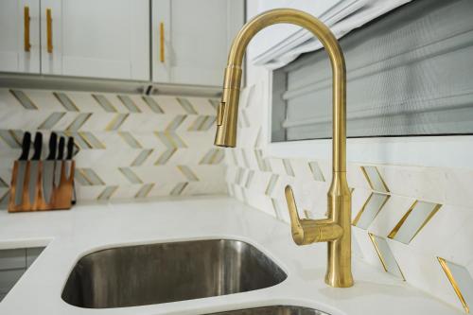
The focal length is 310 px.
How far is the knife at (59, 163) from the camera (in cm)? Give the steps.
Edges: (63, 136), (55, 185)
Physical size across the view ≈ 23.3 cm
Apparent size = √((63 − 55)² + (185 − 136)²) = 50 px
Distance from the camera = focal length × physical size ÷ apparent size = 310 × 23.3 ÷ 50 = 144.5 cm
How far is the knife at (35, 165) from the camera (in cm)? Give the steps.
Edges: (39, 131), (30, 203)
Physical size across the view ≈ 32.5 cm
Apparent size = √((39 − 30)² + (203 − 131)²) = 73 px
Distance from the camera = focal length × physical size ÷ apparent size = 310 × 32.5 ÷ 73 = 138.0 cm
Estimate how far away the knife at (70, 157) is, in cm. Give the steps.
Edges: (70, 136), (71, 205)
Physical size across the view ≈ 33.2 cm
Apparent size = √((71 − 70)² + (205 − 136)²) = 69 px
Distance from the camera = focal length × physical size ÷ apparent size = 310 × 33.2 ÷ 69 = 149.2 cm
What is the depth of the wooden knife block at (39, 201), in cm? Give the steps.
Edges: (10, 186), (74, 185)
Physical size across the view ≈ 28.1 cm
Apparent size = √((74 − 10)² + (186 − 185)²) = 64 px
Distance from the camera = focal length × physical size ÷ apparent size = 310 × 28.1 ÷ 64 = 136.1 cm
